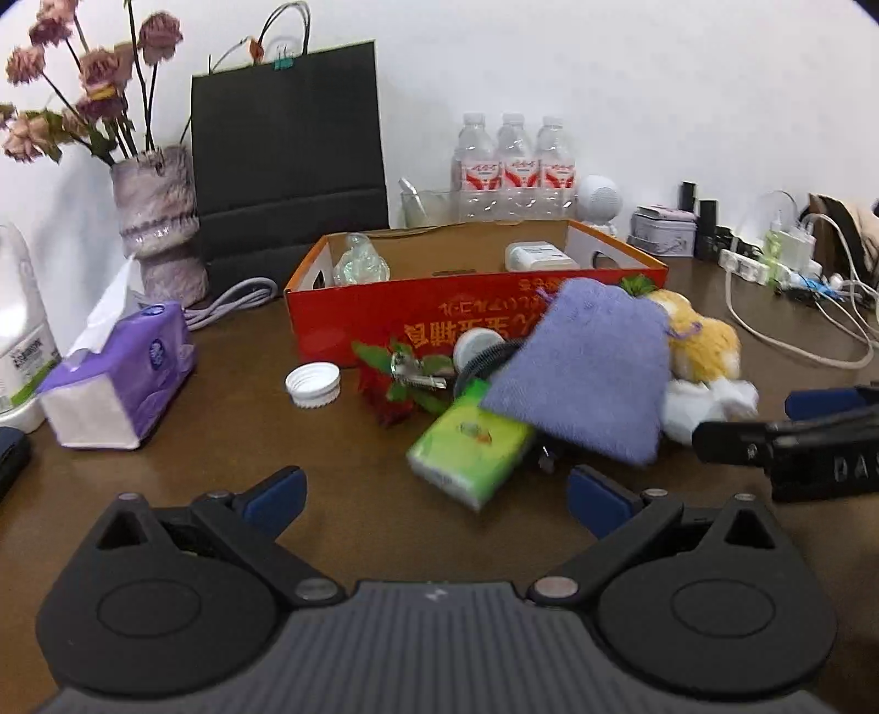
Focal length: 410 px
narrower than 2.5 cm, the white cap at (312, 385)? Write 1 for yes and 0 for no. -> 0
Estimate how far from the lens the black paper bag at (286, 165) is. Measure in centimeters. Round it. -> ~43 cm
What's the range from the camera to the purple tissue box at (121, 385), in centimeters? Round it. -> ~22 cm
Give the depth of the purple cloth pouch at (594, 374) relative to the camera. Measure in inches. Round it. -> ~9 in
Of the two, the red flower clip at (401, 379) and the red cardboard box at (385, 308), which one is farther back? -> The red cardboard box
